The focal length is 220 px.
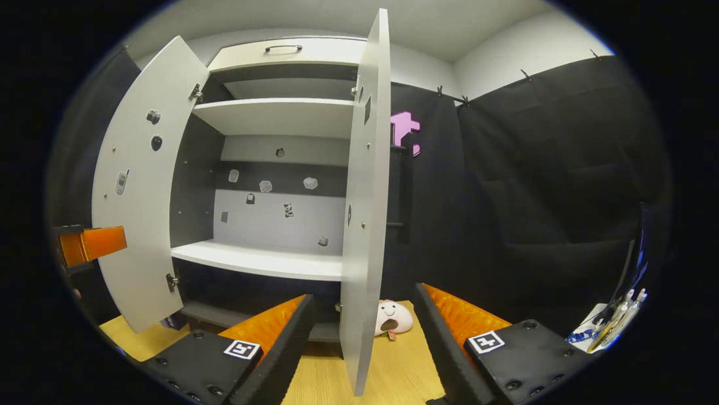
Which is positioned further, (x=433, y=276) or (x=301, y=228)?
(x=433, y=276)

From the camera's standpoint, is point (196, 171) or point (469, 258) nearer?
point (196, 171)

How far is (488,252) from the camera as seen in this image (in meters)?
0.865

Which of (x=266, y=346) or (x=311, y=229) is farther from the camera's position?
(x=311, y=229)

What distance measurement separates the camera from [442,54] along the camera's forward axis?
1616mm

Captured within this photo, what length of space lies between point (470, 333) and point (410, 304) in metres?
0.916

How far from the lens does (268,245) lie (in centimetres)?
63.8

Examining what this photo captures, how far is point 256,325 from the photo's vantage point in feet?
0.288

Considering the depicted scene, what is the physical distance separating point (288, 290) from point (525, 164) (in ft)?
3.858

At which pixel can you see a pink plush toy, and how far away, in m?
(391, 317), 0.578 m

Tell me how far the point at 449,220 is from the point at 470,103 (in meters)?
0.842

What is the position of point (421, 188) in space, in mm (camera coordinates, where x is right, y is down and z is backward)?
(293, -75, -956)

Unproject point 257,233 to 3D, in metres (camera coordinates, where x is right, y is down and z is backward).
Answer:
(-0.338, 0.117, -0.630)

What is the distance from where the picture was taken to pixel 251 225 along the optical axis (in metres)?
0.628

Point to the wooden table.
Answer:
(389, 382)

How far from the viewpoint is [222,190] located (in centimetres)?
61.4

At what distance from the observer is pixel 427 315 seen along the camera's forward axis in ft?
0.341

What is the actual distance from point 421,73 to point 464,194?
1329 millimetres

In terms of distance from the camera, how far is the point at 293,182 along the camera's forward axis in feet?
2.205
